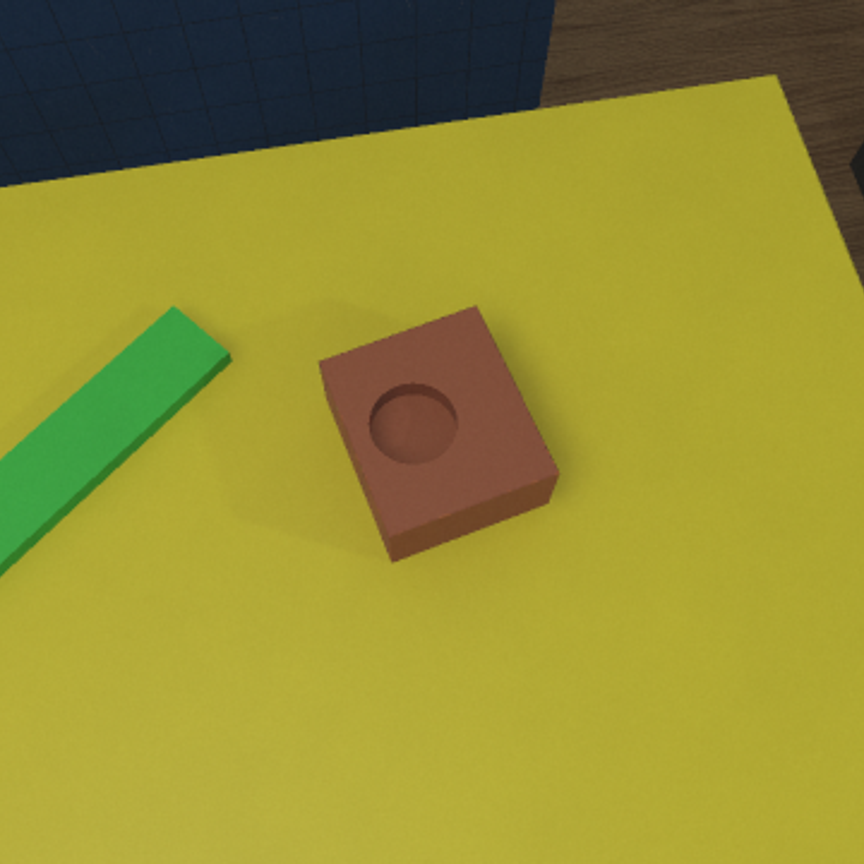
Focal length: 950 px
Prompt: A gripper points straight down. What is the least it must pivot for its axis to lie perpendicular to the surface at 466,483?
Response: roughly 0 deg

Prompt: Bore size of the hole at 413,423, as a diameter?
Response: roughly 3.2 cm

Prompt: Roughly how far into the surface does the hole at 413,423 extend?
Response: roughly 0.9 cm

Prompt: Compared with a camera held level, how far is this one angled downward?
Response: roughly 67 deg

